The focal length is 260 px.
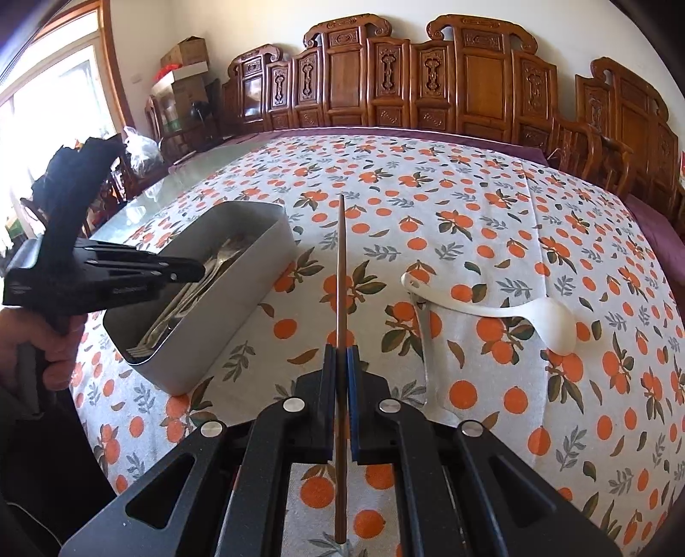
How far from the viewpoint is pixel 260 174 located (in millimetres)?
500

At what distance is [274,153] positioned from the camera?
60.4 cm

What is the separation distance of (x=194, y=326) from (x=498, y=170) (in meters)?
0.54

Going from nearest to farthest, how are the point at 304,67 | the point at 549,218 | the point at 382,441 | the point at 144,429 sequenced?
the point at 382,441 < the point at 144,429 < the point at 549,218 < the point at 304,67

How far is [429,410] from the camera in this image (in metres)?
0.15

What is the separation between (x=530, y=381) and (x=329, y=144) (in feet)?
2.09

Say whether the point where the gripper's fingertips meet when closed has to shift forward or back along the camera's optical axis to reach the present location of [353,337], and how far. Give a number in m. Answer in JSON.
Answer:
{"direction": "forward", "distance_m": 0.074}

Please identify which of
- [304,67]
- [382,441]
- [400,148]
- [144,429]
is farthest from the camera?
[304,67]

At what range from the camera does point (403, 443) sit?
0.199 feet

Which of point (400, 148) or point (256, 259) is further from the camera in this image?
point (400, 148)

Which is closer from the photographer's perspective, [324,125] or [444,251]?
[444,251]

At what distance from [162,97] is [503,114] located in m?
2.20

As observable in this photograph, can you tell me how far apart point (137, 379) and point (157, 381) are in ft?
0.23

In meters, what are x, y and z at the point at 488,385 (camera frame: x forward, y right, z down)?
(0.157, 0.104, 0.068)

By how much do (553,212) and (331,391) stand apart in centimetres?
41.5

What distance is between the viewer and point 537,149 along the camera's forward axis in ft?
2.56

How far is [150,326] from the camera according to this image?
0.24m

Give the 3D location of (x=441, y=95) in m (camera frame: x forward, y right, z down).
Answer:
(0.903, 0.458, -0.886)

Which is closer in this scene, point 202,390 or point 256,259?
point 202,390

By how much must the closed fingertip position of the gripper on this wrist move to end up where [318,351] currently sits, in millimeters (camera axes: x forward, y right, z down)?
(71, -19, 12)

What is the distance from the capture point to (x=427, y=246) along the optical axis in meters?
0.27

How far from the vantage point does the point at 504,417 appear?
0.14 meters

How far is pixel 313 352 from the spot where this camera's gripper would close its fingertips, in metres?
0.07

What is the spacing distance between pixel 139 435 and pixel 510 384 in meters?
0.30

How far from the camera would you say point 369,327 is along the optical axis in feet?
0.68

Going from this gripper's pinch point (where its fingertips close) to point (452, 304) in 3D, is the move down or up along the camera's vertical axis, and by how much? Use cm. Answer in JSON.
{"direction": "up", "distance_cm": 2.3}

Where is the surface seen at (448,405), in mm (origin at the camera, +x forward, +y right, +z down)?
(155, 72, 78)
